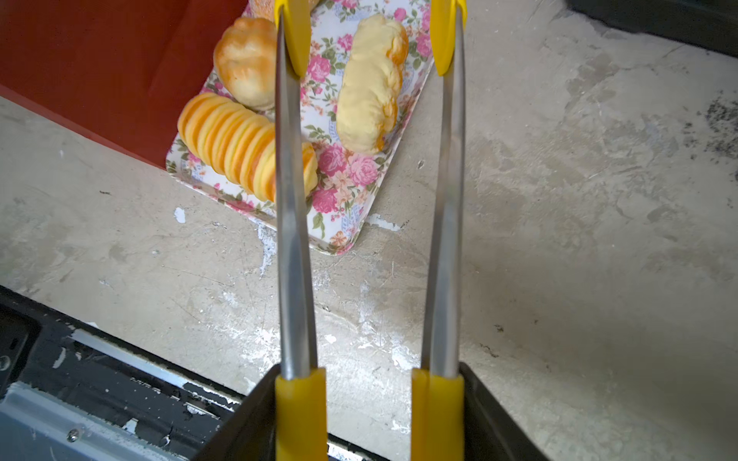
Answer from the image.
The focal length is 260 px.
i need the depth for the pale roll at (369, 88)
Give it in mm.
approximately 214 millimeters
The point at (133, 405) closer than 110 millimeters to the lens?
no
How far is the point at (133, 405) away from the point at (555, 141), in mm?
approximately 473 millimeters
